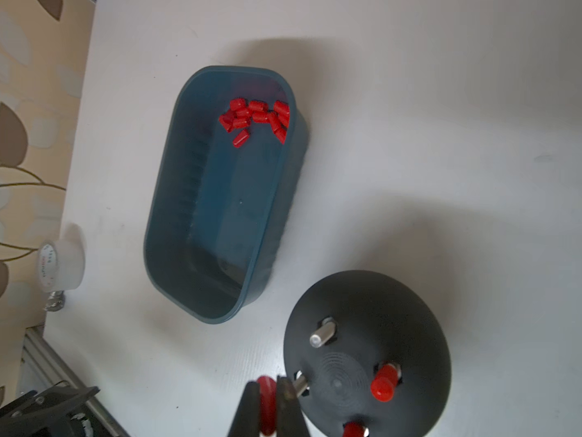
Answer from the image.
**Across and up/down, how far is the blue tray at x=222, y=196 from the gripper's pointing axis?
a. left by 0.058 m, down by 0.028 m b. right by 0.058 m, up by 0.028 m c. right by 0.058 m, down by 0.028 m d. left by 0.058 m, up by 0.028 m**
a. left by 0.058 m, down by 0.028 m

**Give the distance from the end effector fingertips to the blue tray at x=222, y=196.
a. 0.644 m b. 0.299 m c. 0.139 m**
b. 0.299 m

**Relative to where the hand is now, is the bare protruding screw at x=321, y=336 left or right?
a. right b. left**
a. right

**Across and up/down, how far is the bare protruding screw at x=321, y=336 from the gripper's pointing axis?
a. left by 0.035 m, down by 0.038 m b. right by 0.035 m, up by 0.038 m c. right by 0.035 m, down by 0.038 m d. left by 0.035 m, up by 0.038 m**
c. right by 0.035 m, down by 0.038 m

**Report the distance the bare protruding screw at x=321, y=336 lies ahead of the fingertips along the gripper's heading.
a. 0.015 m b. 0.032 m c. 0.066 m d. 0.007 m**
c. 0.066 m

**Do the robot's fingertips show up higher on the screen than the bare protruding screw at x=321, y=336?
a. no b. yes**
a. no

